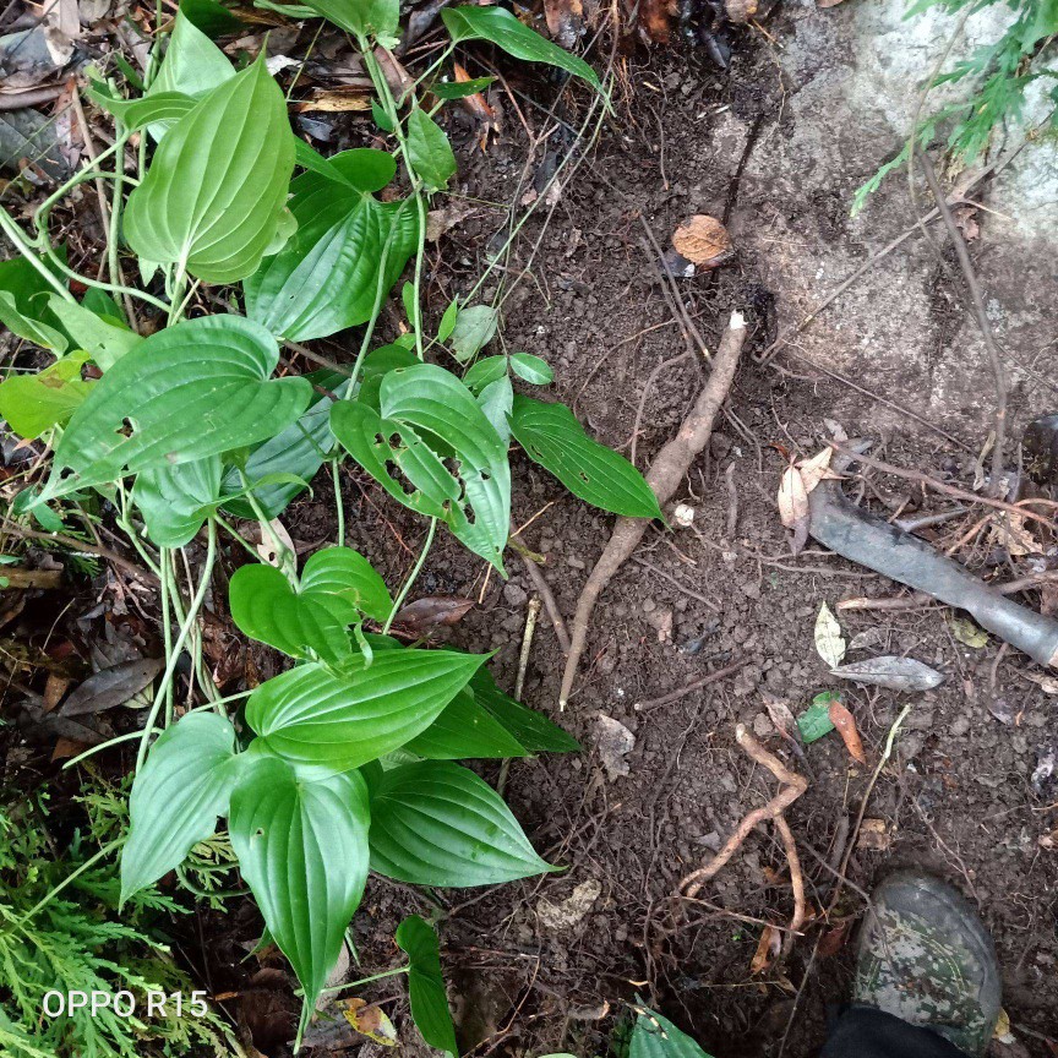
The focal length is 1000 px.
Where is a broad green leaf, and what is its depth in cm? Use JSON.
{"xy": [179, 402], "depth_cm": 60.5}
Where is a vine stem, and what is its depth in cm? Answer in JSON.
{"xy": [180, 643], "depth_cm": 71.7}
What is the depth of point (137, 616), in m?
0.819
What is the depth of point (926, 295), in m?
0.825
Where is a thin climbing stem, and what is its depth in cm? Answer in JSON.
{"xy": [412, 577], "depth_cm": 72.8}
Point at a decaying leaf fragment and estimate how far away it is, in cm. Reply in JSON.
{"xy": [890, 674], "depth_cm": 80.0}
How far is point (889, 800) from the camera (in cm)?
80.2
